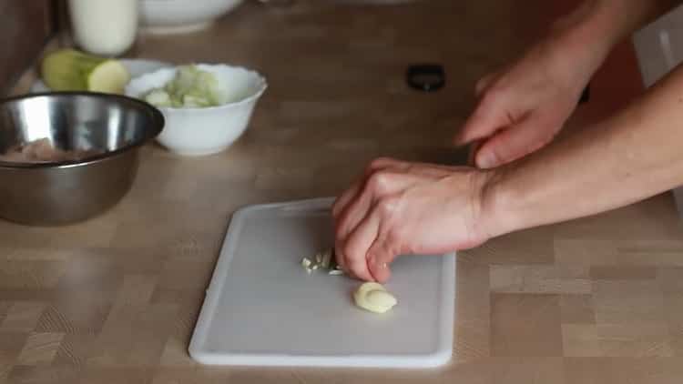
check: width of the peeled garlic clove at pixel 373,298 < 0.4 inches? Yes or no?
No
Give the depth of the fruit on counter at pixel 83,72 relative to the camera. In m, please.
Approximately 1.58 metres
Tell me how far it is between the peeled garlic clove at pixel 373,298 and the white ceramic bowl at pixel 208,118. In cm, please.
Approximately 30 centimetres
